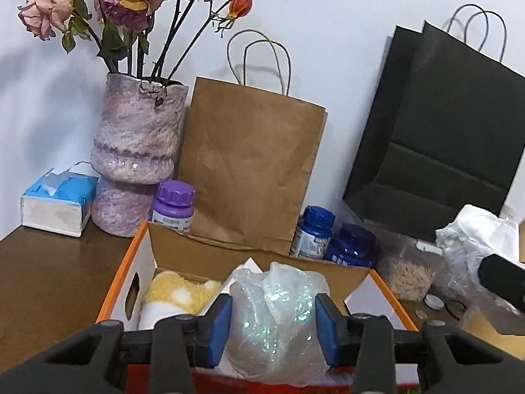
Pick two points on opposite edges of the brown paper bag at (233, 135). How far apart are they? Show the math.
Physical size ≈ 20.9 cm
Edges: (186, 123), (315, 156)
Size in the image = sqrt((315 - 186)^2 + (156 - 123)^2) = 133 px
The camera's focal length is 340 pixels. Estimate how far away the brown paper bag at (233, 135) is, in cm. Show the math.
Depth = focal length * physical size / size in the image = 340 * 20.9 / 133 = 53.4 cm
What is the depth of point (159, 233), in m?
0.43
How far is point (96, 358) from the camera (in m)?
0.07
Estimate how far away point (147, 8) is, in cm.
31.6
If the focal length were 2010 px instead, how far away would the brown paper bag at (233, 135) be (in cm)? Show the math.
Depth = focal length * physical size / size in the image = 2010 * 20.9 / 133 = 315.9 cm
